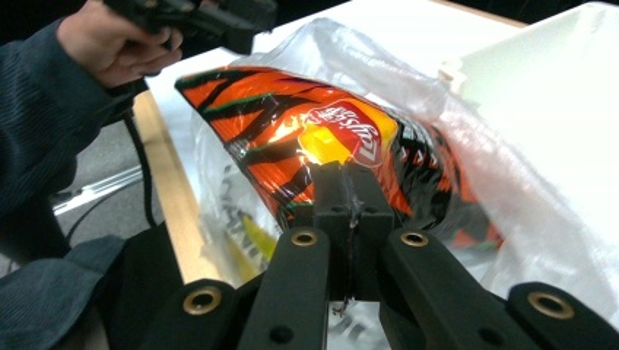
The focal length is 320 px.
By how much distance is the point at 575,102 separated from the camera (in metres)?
0.333

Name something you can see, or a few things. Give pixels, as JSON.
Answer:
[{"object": "plastic bag", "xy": [526, 241]}, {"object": "chip bag", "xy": [292, 137]}]

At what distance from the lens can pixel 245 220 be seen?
10.20 inches

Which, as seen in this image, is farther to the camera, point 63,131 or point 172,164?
point 172,164

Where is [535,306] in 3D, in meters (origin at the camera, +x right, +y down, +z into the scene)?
(0.039, 0.023, 0.054)

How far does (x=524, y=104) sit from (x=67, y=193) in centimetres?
168.6

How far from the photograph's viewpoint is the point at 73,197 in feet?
4.510

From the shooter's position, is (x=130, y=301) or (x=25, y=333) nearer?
(x=25, y=333)

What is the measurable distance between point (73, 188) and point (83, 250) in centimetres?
131.4

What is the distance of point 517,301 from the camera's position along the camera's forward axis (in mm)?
55

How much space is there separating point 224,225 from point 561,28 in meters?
0.365

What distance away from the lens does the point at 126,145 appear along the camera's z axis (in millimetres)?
1581

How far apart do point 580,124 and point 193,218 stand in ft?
1.312

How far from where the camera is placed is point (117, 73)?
28.5 centimetres

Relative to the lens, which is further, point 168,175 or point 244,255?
point 168,175

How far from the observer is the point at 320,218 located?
0.079 metres

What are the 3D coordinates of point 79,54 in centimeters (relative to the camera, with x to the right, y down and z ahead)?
(-19.3, -10.1, 26.5)

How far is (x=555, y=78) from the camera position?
13.49 inches
